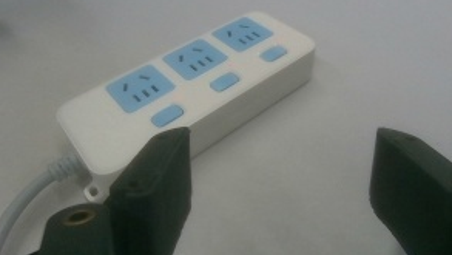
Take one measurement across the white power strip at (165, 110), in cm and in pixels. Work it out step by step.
Real size ≈ 16.5 cm
Edges: (78, 153), (311, 39)
Size in the image = √((311 − 78)² + (153 − 39)²) = 259 px
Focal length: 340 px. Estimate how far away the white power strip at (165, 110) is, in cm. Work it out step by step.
Depth = focal length × real size / size in the image = 340 × 16.5 / 259 = 21.7 cm
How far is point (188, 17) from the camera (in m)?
0.318
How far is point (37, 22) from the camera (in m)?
0.325
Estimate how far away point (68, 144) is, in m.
0.220
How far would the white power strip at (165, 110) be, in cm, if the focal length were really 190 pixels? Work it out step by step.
Depth = focal length × real size / size in the image = 190 × 16.5 / 259 = 12.1 cm
